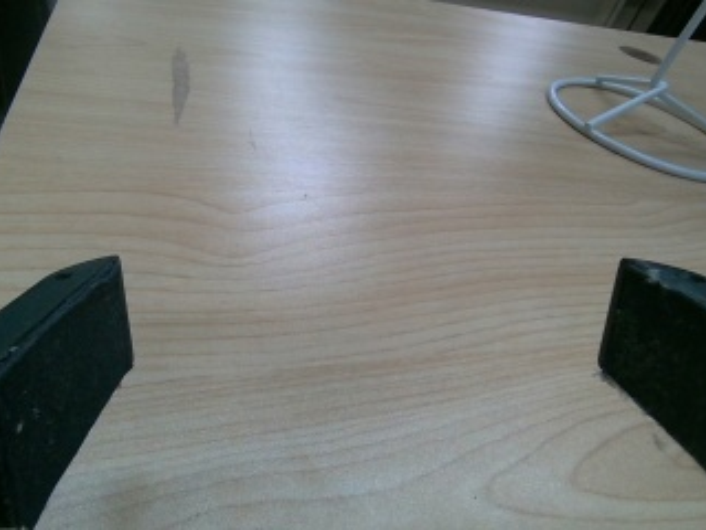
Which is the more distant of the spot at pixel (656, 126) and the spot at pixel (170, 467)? The spot at pixel (656, 126)
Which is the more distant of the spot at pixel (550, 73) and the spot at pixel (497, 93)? The spot at pixel (550, 73)
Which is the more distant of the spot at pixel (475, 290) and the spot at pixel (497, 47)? The spot at pixel (497, 47)
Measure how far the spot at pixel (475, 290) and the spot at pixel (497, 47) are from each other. 31.7 cm
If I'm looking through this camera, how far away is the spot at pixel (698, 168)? 32.8 cm
